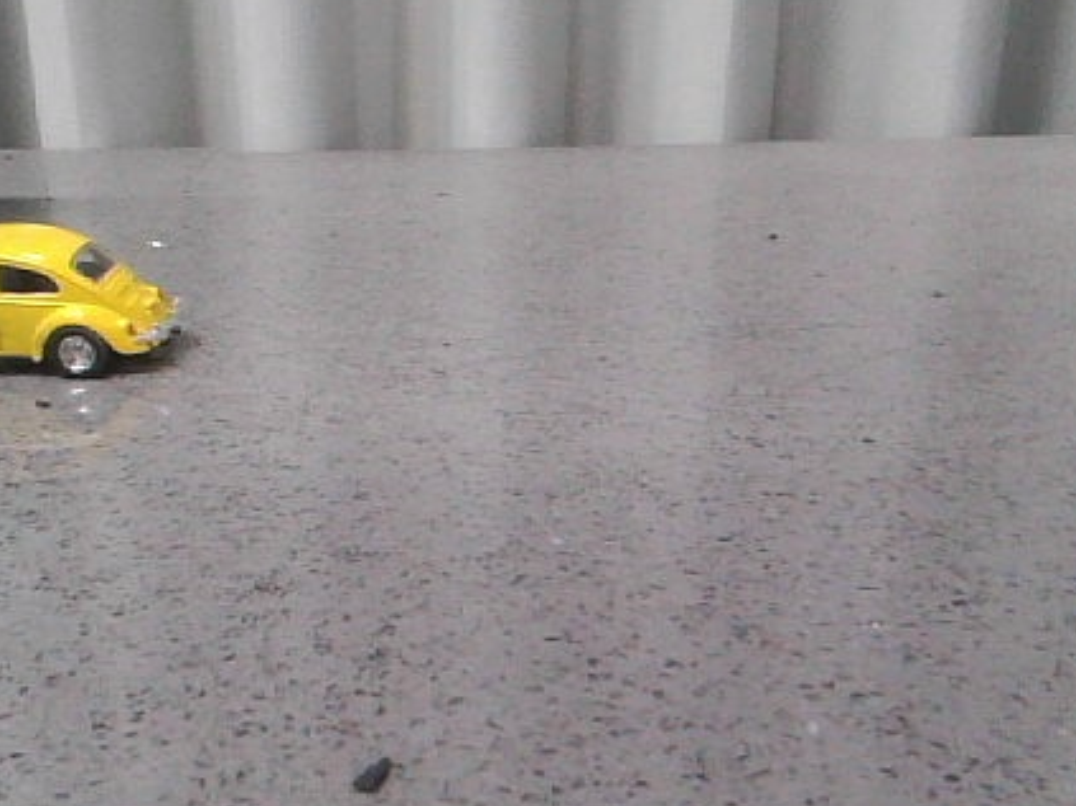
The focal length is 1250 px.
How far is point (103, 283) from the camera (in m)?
0.387
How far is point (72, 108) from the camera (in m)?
0.721
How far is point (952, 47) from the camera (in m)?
0.699
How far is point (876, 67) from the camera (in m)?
0.735
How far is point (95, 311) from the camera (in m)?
0.382
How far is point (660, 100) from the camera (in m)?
0.725
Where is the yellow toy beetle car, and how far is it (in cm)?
(52, 293), 37.9 cm
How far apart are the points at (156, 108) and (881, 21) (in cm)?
43.0
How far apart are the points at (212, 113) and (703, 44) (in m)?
0.309
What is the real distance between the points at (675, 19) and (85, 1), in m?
0.332
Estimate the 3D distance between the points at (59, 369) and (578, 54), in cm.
50.7
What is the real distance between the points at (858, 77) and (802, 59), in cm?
4.4
